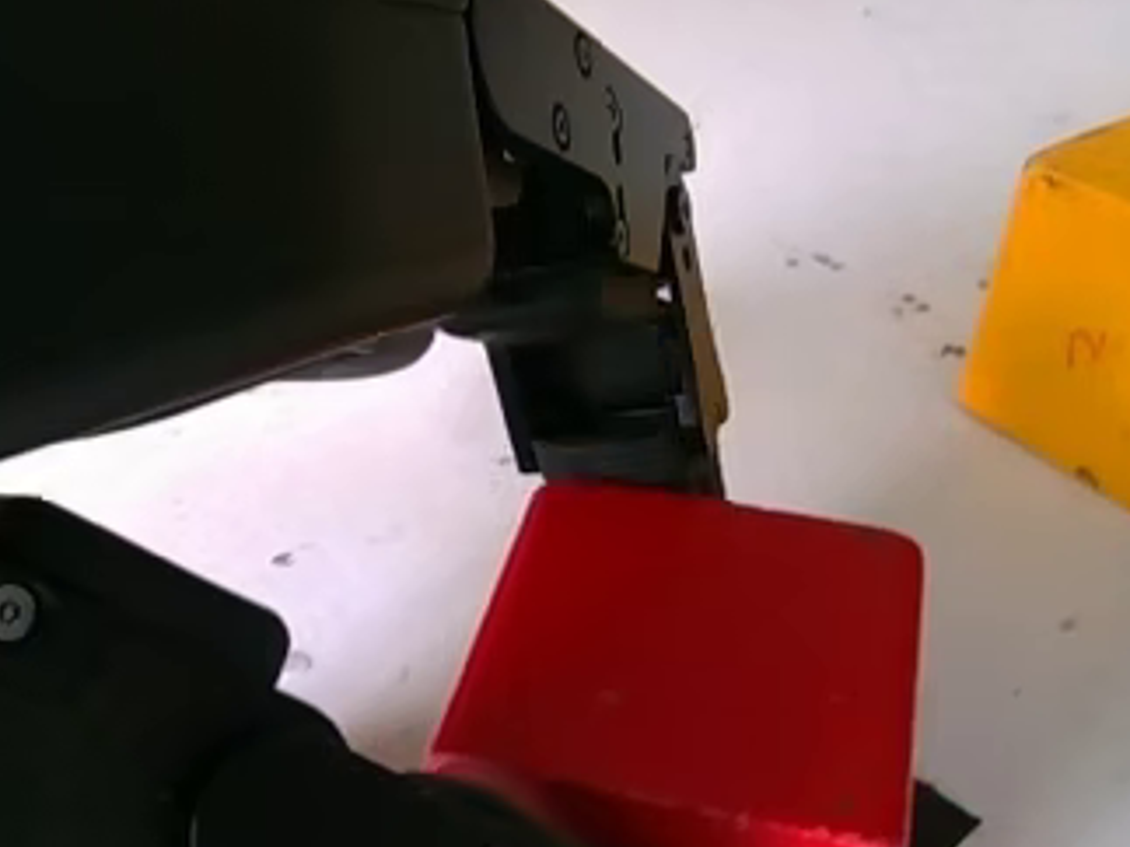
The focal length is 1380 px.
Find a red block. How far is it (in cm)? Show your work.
Location: (683, 684)
Opposite edges: (438, 739), (906, 824)
Size in the image = √((906 - 438)² + (824 - 739)²) = 476 px
Physical size ≈ 4.4 cm
Distance = focal length × physical size / size in the image = 1380 × 4.4 / 476 = 12.8 cm
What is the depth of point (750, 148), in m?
0.314
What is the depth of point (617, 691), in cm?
13.6
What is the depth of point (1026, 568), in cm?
21.3
